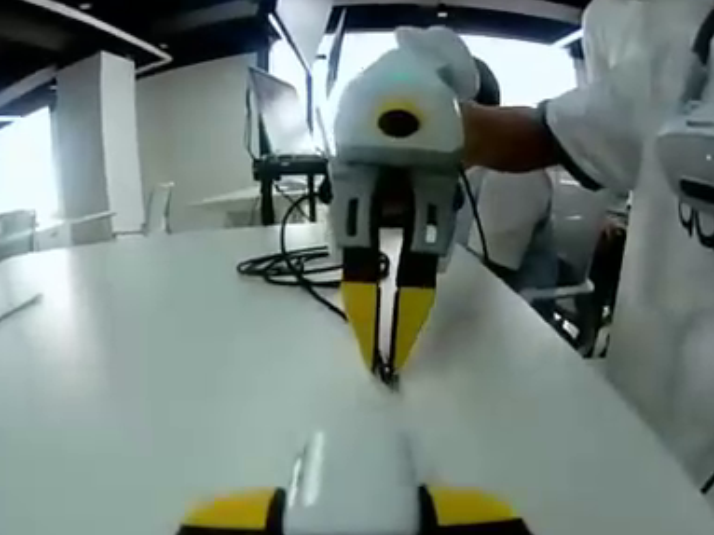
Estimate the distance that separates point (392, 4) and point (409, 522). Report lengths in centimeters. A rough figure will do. 519 centimeters.
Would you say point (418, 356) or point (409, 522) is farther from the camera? Point (418, 356).
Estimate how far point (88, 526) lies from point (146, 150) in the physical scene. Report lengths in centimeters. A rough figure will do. 581 centimeters.
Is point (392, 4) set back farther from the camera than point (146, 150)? Nope.
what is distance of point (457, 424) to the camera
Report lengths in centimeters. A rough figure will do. 17 centimeters.
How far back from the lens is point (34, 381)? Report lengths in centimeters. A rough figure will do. 20 centimeters.
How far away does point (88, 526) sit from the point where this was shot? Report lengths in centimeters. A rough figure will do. 10 centimeters.
